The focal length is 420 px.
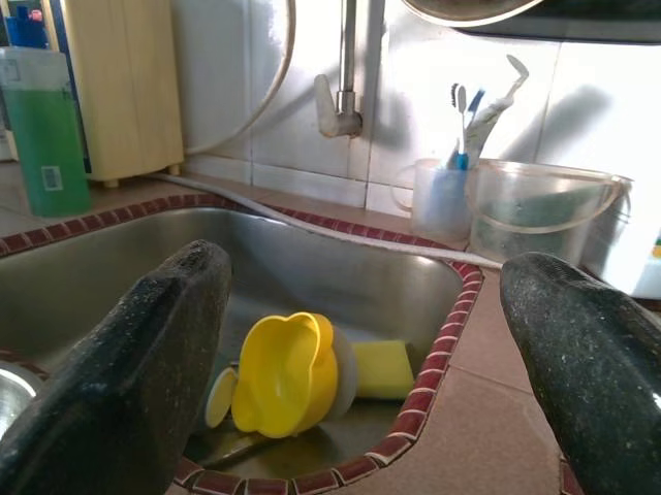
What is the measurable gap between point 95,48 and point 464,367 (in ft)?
1.737

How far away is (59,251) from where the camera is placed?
43.2cm

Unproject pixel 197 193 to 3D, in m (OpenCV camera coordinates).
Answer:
(-0.185, -0.069, 0.580)

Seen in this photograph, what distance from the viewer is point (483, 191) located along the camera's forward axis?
383mm

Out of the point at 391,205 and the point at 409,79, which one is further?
the point at 391,205

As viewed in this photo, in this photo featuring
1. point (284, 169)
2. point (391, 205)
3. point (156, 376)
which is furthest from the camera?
point (284, 169)

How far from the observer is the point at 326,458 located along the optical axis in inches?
14.41

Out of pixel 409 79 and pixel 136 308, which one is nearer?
pixel 136 308

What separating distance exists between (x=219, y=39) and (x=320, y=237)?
0.336 metres

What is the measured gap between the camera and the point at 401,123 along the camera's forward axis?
505 millimetres

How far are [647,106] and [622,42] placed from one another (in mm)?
67

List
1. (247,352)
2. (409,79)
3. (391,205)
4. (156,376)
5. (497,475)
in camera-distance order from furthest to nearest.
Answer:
(391,205), (409,79), (247,352), (497,475), (156,376)

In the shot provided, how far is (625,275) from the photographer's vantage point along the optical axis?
14.00 inches

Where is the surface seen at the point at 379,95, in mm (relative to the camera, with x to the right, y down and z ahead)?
(62, -182, 507)

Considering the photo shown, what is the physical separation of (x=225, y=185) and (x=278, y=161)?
91mm

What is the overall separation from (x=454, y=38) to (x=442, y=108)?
0.244ft

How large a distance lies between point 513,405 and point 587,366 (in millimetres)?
180

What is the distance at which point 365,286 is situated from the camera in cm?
48.1

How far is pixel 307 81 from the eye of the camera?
0.547m

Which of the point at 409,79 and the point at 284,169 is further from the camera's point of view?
the point at 284,169

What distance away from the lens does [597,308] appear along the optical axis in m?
0.070

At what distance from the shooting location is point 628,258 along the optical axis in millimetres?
354

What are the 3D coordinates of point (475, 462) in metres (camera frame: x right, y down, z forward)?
(0.068, 0.102, 0.189)
